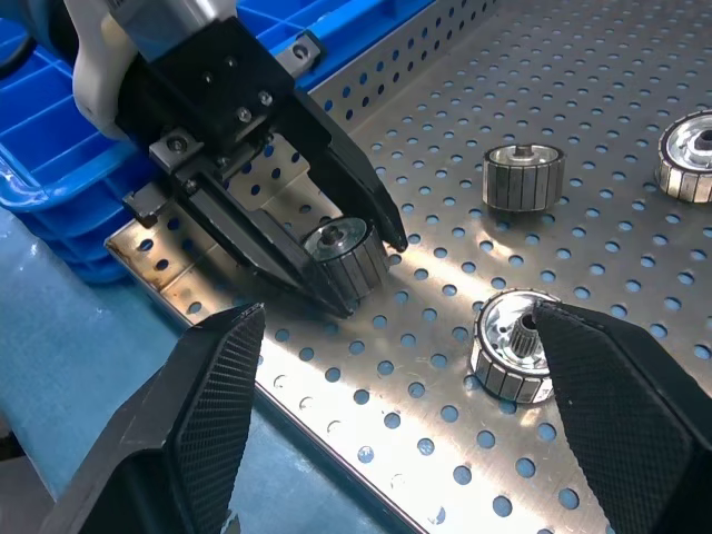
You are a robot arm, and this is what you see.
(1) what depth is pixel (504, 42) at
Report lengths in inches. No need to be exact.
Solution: approx. 13in
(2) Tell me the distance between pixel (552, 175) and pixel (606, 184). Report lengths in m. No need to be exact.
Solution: approx. 0.05m
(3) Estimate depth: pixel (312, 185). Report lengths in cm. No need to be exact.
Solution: approx. 26cm
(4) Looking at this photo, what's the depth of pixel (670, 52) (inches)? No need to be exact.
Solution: approx. 12in
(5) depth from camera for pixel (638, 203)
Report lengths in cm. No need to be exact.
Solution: approx. 23cm
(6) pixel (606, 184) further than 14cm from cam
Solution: yes
